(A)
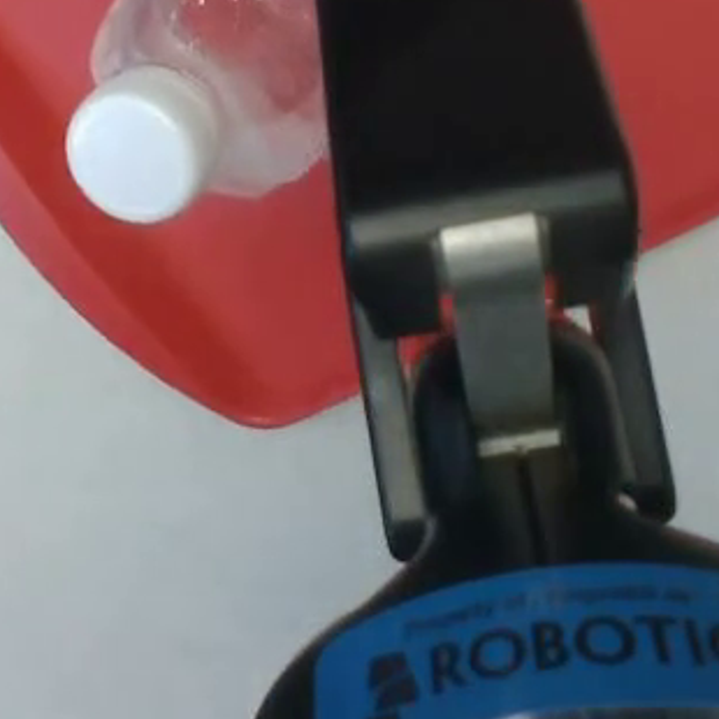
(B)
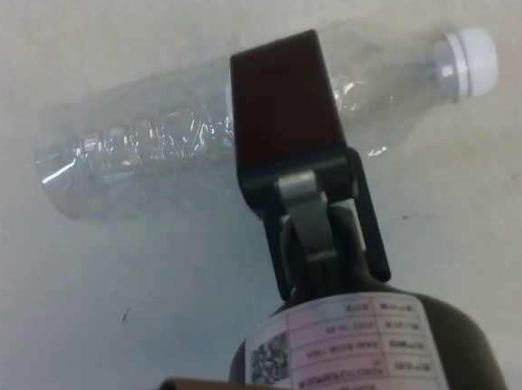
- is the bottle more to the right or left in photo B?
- left
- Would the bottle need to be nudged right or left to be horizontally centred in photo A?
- right
